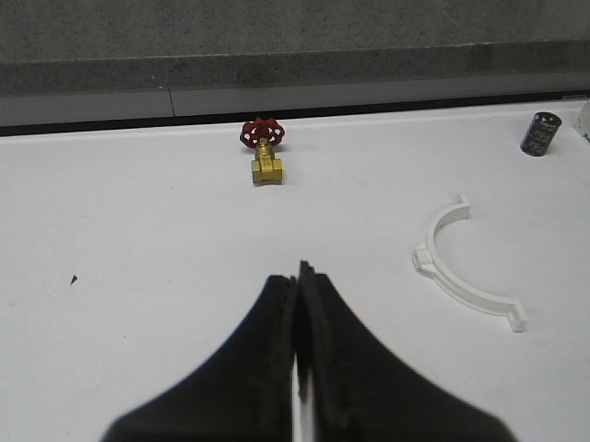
(1) Out of point (45, 270) and point (301, 38), which one is the farther away?
Solution: Point (301, 38) is farther.
(2) What's the straight distance from point (240, 107) over to point (262, 238)? (Unit: inches)
Solution: Best guess: 8.2 inches.
(3) Determine whether point (471, 421) or point (262, 238) is closer to the camera.
Solution: Point (471, 421) is nearer.
